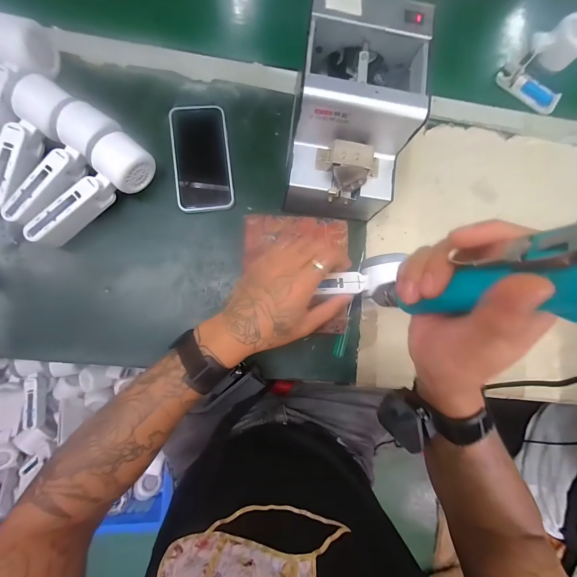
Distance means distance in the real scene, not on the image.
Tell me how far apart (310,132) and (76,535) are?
1.471 feet

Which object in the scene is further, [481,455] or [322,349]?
[322,349]

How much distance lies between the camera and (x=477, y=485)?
0.887ft

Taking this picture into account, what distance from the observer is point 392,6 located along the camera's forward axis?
27.0 cm

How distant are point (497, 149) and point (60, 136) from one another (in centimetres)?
60.1

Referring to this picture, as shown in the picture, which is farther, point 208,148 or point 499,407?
point 499,407

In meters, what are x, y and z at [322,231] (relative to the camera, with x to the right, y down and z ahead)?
(0.044, -0.073, 0.358)

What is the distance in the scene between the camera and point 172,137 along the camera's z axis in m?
0.38

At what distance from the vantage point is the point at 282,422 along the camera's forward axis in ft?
1.60

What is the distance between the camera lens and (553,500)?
478mm

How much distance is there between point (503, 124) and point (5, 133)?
0.68 meters

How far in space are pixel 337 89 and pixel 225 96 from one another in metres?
0.20

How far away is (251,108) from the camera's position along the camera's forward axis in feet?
1.32

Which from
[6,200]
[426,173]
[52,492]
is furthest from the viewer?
[426,173]

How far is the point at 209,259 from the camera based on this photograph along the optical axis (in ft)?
1.24

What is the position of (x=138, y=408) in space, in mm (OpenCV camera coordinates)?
(-143, 114, 266)

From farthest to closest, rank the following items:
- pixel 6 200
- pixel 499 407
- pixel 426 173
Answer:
1. pixel 499 407
2. pixel 426 173
3. pixel 6 200

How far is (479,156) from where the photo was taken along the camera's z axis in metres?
0.42

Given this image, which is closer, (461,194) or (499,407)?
(461,194)

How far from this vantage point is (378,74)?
32.5 cm

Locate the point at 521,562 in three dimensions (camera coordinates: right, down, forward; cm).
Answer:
(19.9, 23.4, 23.9)

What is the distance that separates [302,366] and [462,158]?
393mm

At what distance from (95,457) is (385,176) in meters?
0.41
